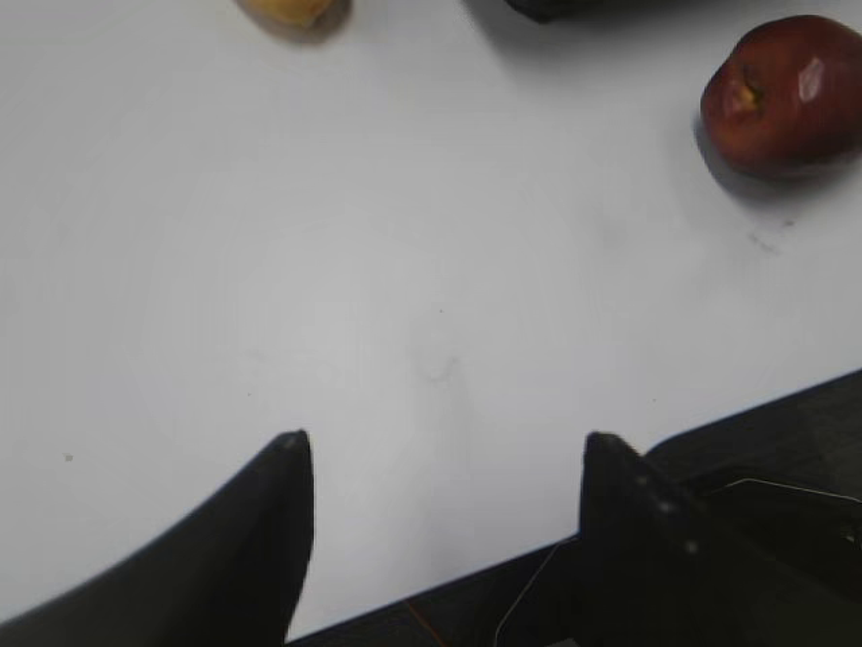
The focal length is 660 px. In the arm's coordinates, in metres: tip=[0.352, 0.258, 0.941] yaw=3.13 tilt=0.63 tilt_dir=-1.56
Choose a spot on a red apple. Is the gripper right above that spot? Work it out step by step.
Red apple: pixel (787, 92)
Going straight down, the gripper lands at: (443, 477)
Offset right in the image ≈ 0.143 m
Offset up in the image ≈ 0.157 m
Image right, in the arm's axes = (cos(yaw), sin(yaw)) = (cos(3.13), sin(3.13)) = (-1.000, 0.012)
Image up, in the arm's axes = (-sin(yaw), cos(yaw)) = (-0.012, -1.000)
Move = offset right * image right + offset up * image up = 0.143 * (-1.000, 0.012) + 0.157 * (-0.012, -1.000) = (-0.145, -0.155) m
New position = tip + move = (0.352, 0.258) + (-0.145, -0.155) = (0.207, 0.103) m
Length of the move = sqrt((-0.145)^2 + (-0.155)^2) = 0.212 m
Lined up (within 0.02 m)? 0.212 >= 0.02, so no
